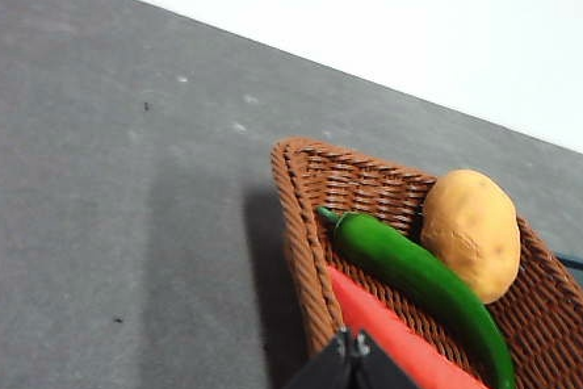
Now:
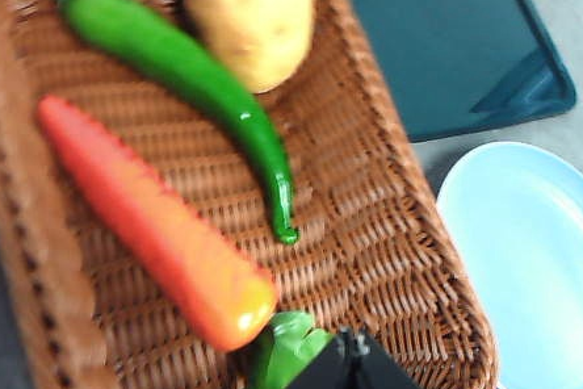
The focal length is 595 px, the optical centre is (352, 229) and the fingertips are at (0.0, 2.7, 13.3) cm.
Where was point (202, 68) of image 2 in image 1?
[439, 271]
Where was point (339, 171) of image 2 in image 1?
[556, 374]
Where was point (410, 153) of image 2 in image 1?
out of view
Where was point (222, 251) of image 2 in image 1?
[469, 378]
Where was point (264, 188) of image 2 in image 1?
[489, 370]
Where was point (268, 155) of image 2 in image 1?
[492, 339]
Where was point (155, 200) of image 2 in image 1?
[408, 335]
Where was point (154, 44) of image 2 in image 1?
[404, 251]
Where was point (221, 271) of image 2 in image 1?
out of view
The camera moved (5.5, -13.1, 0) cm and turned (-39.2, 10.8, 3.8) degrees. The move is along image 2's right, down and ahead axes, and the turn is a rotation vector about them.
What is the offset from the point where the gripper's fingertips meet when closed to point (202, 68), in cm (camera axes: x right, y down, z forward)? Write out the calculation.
Match in image 1: (439, 271)
Lens distortion: small
Corrected for the turn = (439, 271) rotated by (39.2, -10.8, -3.8) degrees = (315, -193)
Disparity in y = -193 - 68 = -261 px
Pixels from centre = -193 - 229 = -422 px
Depth = (focal length × move down - pixels from centre × move ahead) / disparity = (595 × (-13.1) - (-422) × 0) / (-261) = (-7794.5 - 0) / (-261) = -7794.5 / (-261) = 29.9 cm
Right of the camera = (x - centre x) × depth / focal length = (202 - 352) × 29.9 / 595 = -7.5 cm
Down from the camera = (y - centre y) × depth / focal length = (68 - 229) × 29.9 / 595 = -8.1 cm
Offset = (right, down, depth) - fingertips = (-7.5, -8.1, 29.9) - (0.0, 2.7, 13.3) = (-7.5, -10.8, 16.6) cm
If I closed now, would that point be between the fingertips? no
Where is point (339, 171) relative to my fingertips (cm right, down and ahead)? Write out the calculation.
Match in image 1: (556, 374)
Lens distortion: small
Corrected for the turn = (556, 374) rotated by (39.2, -10.8, -3.8) degrees = (439, -64)
Disparity in y = -64 - 171 = -235 px
Pixels from centre = -64 - 229 = -293 px
Depth = (focal length × move down - pixels from centre × move ahead) / disparity = (595 × (-13.1) - (-293) × 0) / (-235) = (-7794.5 - 0) / (-235) = -7794.5 / (-235) = 33.2 cm
Right of the camera = (x - centre x) × depth / focal length = (339 - 352) × 33.2 / 595 = -0.7 cm
Down from the camera = (y - centre y) × depth / focal length = (171 - 229) × 33.2 / 595 = -3.2 cm
Offset = (right, down, depth) - fingertips = (-0.7, -3.2, 33.2) - (0.0, 2.7, 13.3) = (-0.7, -5.9, 19.9) cm
If I closed now, would that point be between the fingertips? no
